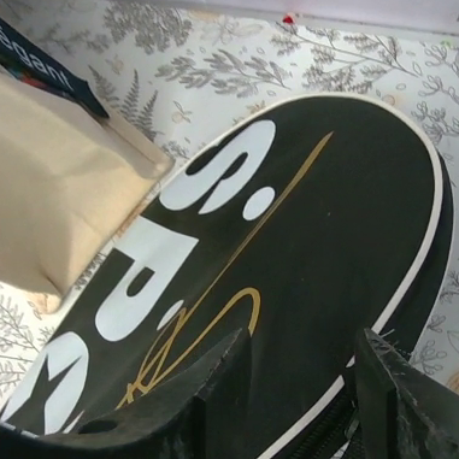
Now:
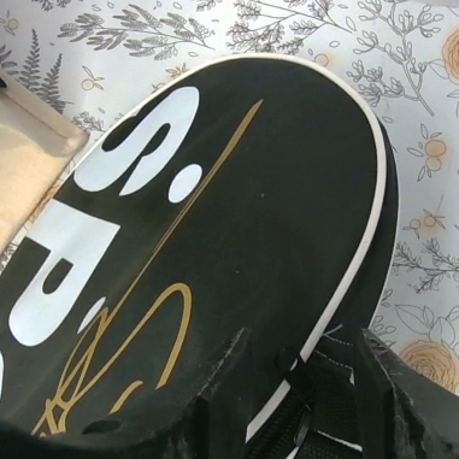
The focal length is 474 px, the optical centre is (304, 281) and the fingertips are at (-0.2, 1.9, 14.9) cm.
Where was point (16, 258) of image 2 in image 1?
[103, 266]
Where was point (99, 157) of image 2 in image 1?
[183, 180]
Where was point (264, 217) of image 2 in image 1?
[331, 237]
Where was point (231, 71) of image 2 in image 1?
[305, 107]
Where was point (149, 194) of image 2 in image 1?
[226, 213]
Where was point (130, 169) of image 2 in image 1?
[210, 191]
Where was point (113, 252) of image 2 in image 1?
[192, 261]
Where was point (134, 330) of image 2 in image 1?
[207, 327]
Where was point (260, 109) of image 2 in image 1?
[330, 140]
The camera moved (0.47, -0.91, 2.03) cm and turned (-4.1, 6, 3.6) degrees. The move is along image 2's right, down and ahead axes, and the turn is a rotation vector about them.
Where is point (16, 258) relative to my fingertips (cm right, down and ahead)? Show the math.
Match in image 1: (103, 266)
Lens distortion: small, but the parallax is too slight for a reliable depth
Depth ~ 27.9 cm
Right of the camera ~ -17.2 cm
Down from the camera ~ -1.4 cm
Offset = (right, down, depth) - fingertips = (-17.2, -1.4, 27.9) - (-0.2, 1.9, 14.9) = (-17.0, -3.3, 13.0) cm
If I closed now, would that point be between the fingertips? no
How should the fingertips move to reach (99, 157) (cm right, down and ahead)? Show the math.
Match in image 1: (183, 180)
Lens distortion: small, but the parallax is too slight for a reliable depth
Depth ~ 27.6 cm
Right of the camera ~ -12.1 cm
Down from the camera ~ -7.3 cm
Offset = (right, down, depth) - fingertips = (-12.1, -7.3, 27.6) - (-0.2, 1.9, 14.9) = (-11.9, -9.2, 12.7) cm
If I closed now, would that point be between the fingertips? no
